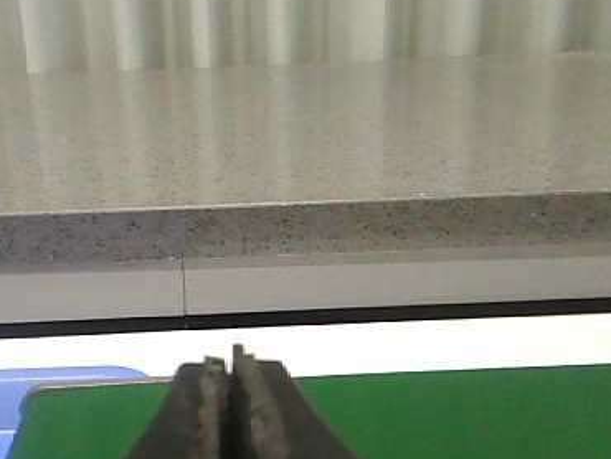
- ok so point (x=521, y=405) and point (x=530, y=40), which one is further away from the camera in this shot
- Point (x=530, y=40).
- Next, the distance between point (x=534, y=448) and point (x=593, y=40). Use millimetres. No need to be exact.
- 908 millimetres.
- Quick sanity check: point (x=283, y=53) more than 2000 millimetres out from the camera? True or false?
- False.
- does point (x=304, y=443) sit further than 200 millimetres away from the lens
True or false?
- False.
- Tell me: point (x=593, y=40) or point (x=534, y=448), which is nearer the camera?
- Point (x=534, y=448).
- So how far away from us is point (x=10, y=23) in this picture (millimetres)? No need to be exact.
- 1025 millimetres.
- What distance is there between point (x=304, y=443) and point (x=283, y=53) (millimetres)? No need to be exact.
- 1022 millimetres.
